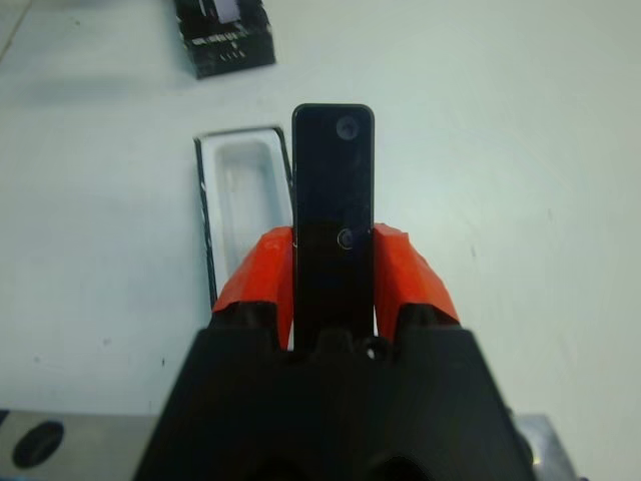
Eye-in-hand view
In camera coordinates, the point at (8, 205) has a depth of 170 millimeters.
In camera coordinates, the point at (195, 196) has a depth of 176 millimeters.
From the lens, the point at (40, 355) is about 153 millimeters away.
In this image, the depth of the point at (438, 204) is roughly 182 millimeters.
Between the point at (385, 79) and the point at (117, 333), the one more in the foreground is the point at (117, 333).
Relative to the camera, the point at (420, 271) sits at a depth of 86 millimeters.
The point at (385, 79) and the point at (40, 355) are 259 millimeters apart.
